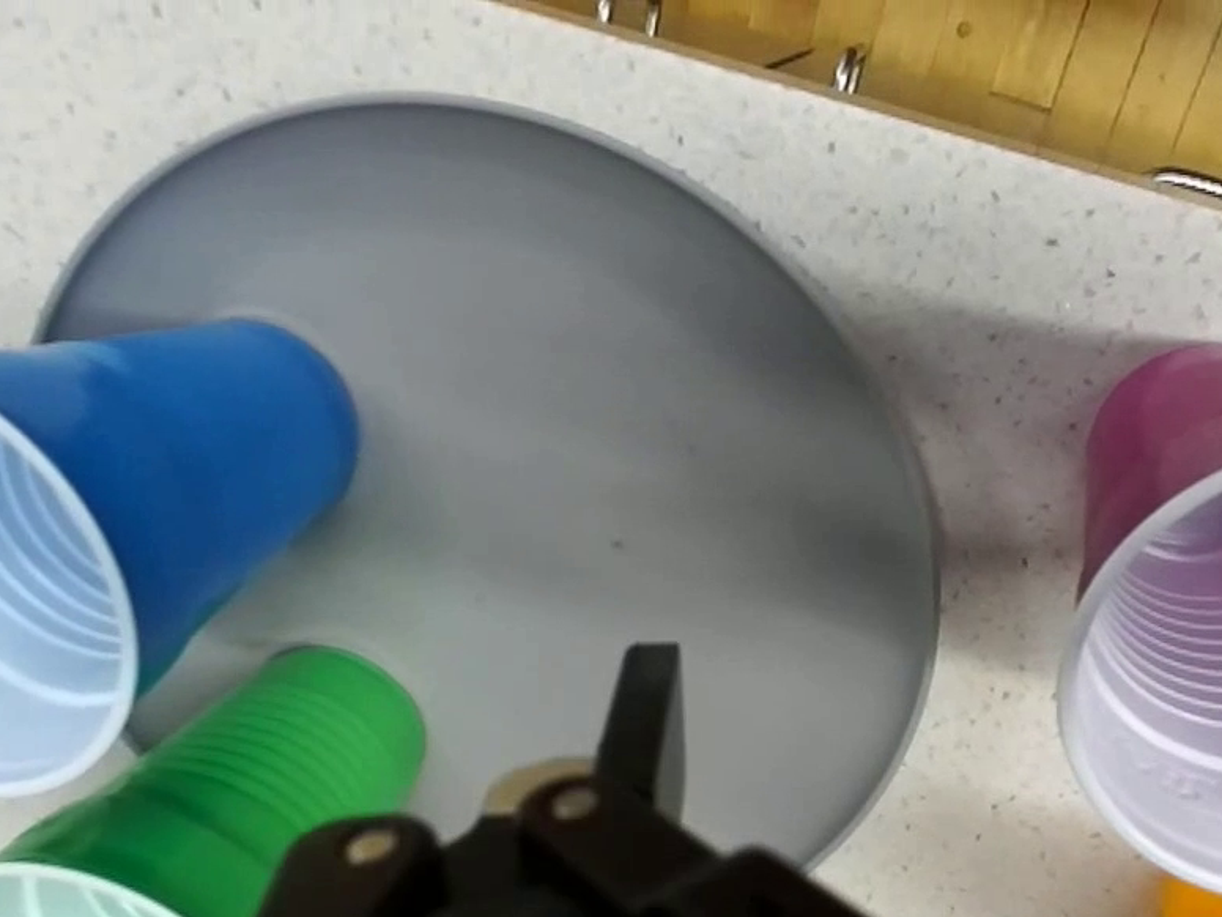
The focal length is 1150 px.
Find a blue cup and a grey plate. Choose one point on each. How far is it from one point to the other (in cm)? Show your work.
Blue cup: pixel (41, 556), depth ~ 28.2 cm
Grey plate: pixel (643, 482), depth ~ 31.8 cm
Difference across the image ~ 14.5 cm
Depth difference = 31.8 - 28.2 = 3.6 cm
Straight-line distance = sqrt(difference across the image**2 + depth difference**2) = sqrt(14.5**2 + 3.6**2) = 14.9 cm
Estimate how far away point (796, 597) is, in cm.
32.5
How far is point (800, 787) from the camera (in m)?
0.35
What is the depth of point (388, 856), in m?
0.10
